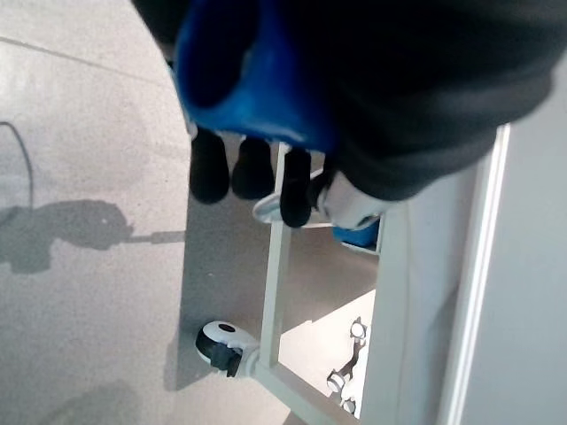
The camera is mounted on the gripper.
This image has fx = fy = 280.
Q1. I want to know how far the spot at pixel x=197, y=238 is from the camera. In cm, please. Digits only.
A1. 59.2

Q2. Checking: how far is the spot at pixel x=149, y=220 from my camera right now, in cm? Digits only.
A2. 52.5

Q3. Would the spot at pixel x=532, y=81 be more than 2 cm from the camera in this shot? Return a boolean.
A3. True

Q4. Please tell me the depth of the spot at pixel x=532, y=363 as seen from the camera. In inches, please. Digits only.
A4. 7.6

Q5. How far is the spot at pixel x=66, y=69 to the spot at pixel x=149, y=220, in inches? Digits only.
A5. 10.3

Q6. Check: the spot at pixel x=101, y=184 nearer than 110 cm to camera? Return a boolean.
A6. True

